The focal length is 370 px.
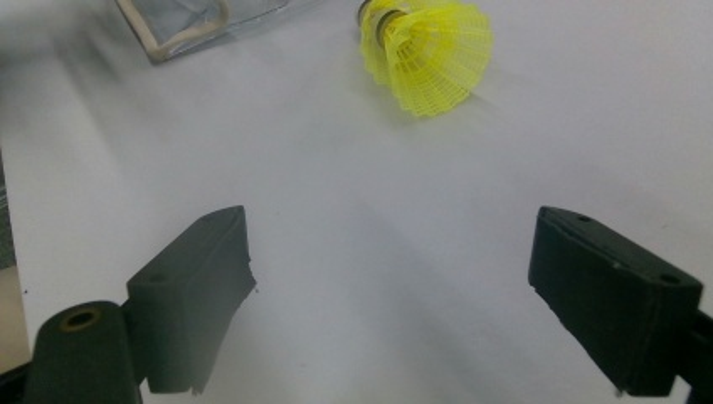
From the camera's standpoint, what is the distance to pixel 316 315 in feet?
0.545

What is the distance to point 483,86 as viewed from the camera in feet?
0.776

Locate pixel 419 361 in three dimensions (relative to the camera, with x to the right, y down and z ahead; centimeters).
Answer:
(2.6, 6.6, 15.1)

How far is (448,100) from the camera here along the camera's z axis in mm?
230

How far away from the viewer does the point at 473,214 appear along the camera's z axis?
187mm

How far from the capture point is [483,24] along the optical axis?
0.674 ft

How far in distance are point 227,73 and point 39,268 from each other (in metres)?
0.169

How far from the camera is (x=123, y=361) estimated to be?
5.3cm

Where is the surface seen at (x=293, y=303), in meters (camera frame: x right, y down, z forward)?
(-0.029, 0.048, 0.170)

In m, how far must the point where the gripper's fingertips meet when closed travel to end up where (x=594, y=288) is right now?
0.056

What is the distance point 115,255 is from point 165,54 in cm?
16.9

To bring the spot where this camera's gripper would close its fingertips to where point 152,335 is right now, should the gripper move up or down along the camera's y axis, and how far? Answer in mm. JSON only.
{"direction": "down", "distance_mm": 17}

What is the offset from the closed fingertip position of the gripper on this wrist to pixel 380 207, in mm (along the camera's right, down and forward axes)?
(4, -3, 82)

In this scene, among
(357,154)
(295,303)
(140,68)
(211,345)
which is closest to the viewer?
(211,345)

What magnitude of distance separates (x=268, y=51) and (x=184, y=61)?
0.220ft

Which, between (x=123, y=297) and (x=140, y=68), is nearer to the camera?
(x=123, y=297)

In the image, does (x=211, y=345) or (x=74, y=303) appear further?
(x=74, y=303)

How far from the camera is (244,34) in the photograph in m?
0.296

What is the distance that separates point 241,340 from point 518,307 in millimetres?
124

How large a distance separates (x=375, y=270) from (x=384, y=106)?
11.2cm

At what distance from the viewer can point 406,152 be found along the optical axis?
21.4 centimetres

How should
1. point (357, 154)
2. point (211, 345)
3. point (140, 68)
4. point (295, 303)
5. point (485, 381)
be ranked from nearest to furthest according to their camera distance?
point (211, 345) < point (485, 381) < point (295, 303) < point (357, 154) < point (140, 68)

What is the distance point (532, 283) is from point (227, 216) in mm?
80

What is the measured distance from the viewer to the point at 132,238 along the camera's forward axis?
0.200 m

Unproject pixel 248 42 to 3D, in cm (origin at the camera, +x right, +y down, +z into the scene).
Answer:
(-8.6, -12.6, 29.0)

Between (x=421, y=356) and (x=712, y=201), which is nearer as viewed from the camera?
(x=421, y=356)

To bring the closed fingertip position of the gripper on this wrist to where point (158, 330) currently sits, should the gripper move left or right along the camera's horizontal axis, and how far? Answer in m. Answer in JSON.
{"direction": "left", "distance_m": 0.044}
